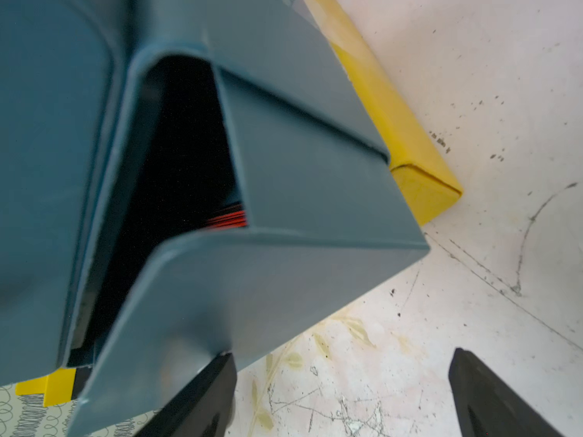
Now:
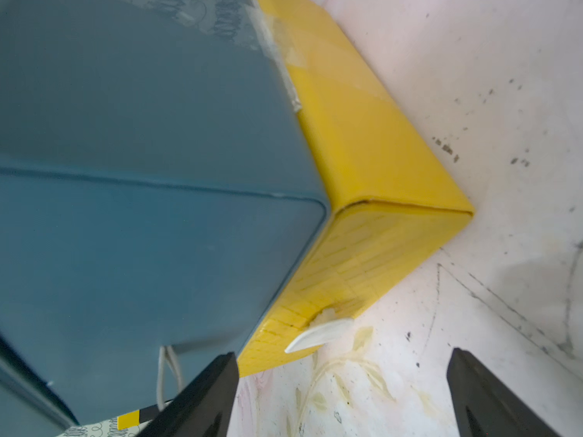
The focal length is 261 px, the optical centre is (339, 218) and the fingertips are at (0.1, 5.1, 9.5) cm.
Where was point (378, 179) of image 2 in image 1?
[414, 151]
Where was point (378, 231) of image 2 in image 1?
[407, 192]
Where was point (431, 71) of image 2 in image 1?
[433, 77]
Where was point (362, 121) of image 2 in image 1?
[390, 107]
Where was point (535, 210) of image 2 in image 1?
[504, 193]
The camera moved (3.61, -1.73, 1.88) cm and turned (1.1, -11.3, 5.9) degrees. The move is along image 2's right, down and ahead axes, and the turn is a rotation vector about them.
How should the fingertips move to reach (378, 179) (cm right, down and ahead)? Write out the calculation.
In image 1: (414, 151)
Lens distortion: small
Without the rotation = (414, 151) rotated by (-1.1, 11.3, -5.9) degrees = (465, 141)
Disparity in x = 465 - 378 = 87 px
Pixels from centre = 465 - 339 = 126 px
Depth = (focal length × move right - pixels from centre × move ahead) / disparity = (261 × 3.61 - 126 × 1.88) / 87 = (942.21 - 236.88) / 87 = 705.33 / 87 = 8.1 cm
Right of the camera = (x - centre x) × depth / focal length = (378 - 339) × 8.1 / 261 = 1.2 cm
Down from the camera = (y - centre y) × depth / focal length = (179 - 218) × 8.1 / 261 = -1.2 cm
From the fingertips = (right, down, depth) - fingertips = (1.2, -1.2, 8.1) - (0.1, 5.1, 9.5) = (1.1, -6.3, -1.4) cm
Would closing now pinch that exact spot? no
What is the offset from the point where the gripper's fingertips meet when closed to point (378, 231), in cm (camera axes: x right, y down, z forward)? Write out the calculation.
In image 1: (407, 192)
Lens distortion: small
Without the rotation = (407, 192) rotated by (-1.1, 11.3, -5.9) degrees = (462, 185)
Disparity in x = 462 - 378 = 84 px
Pixels from centre = 462 - 339 = 123 px
Depth = (focal length × move right - pixels from centre × move ahead) / disparity = (261 × 3.61 - 123 × 1.88) / 84 = (942.21 - 231.24) / 84 = 710.97 / 84 = 8.5 cm
Right of the camera = (x - centre x) × depth / focal length = (378 - 339) × 8.5 / 261 = 1.3 cm
Down from the camera = (y - centre y) × depth / focal length = (231 - 218) × 8.5 / 261 = 0.4 cm
From the fingertips = (right, down, depth) - fingertips = (1.3, 0.4, 8.5) - (0.1, 5.1, 9.5) = (1.2, -4.7, -1.0) cm
Would closing now pinch that exact spot? no
